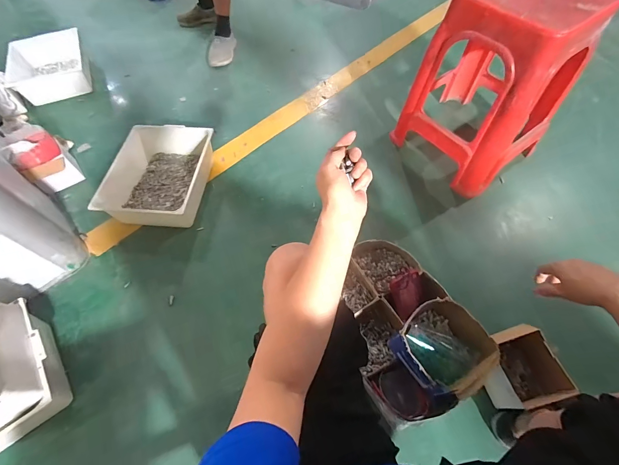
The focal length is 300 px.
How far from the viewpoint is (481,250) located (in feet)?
3.278

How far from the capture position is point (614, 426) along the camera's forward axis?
38.0 centimetres

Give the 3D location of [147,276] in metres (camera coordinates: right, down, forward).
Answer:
(-0.460, 0.125, 0.875)

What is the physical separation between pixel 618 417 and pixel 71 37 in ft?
6.754

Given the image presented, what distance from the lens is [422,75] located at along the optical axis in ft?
2.947

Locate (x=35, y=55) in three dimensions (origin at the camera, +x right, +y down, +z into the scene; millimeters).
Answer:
(-1220, -791, 1357)

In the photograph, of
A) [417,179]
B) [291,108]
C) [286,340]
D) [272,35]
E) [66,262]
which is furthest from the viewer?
[272,35]

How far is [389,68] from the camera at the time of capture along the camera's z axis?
4.274 ft

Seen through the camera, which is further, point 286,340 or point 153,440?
point 153,440

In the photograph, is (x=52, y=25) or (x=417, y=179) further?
(x=52, y=25)

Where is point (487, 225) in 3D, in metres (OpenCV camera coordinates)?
(0.575, -0.024, 0.968)

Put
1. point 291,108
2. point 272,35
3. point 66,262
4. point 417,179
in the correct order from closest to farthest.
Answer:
point 66,262 < point 417,179 < point 291,108 < point 272,35

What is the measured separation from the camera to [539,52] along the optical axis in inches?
26.17

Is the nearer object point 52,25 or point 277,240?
point 277,240

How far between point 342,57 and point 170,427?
1594 mm

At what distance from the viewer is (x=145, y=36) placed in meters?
1.598

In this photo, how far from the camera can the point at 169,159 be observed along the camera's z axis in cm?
111.1

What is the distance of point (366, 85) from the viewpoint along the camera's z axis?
4.118 feet

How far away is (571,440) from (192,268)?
2.825 ft

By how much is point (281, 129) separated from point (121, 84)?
858mm

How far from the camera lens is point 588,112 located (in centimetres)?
113.2

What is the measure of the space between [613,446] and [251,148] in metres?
1.126

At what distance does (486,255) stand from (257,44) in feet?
4.561
